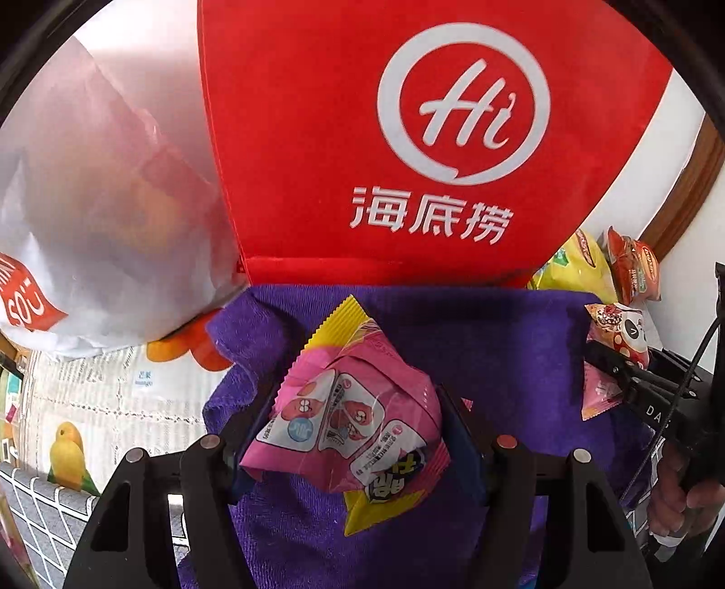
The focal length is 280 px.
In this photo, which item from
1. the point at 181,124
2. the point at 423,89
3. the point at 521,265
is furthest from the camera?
the point at 521,265

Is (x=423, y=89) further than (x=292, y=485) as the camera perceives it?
No

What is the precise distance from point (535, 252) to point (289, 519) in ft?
0.747

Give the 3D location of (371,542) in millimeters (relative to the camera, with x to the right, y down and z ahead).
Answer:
(8, 130, 120)

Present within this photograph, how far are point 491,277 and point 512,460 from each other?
15.3 centimetres

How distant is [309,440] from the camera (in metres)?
0.073

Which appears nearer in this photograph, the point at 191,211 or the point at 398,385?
the point at 398,385

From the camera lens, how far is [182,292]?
15.7 centimetres

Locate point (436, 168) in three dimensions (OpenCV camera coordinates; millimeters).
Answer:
(38, -70, 117)

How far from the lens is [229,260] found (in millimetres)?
187

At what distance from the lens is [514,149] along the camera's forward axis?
10.3 cm

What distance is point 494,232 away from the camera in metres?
0.151

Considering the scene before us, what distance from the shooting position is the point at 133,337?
0.492 feet

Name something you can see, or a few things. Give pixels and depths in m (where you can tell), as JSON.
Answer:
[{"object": "panda packet", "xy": [621, 331]}, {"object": "red tote bag", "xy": [363, 136], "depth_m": 0.102}, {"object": "purple towel", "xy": [490, 345], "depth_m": 0.200}, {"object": "white plastic bag", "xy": [91, 204]}]

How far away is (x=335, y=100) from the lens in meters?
0.086

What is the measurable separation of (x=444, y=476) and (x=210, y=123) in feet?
0.736

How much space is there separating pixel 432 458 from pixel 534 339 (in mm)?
170

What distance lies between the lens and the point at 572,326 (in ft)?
0.682
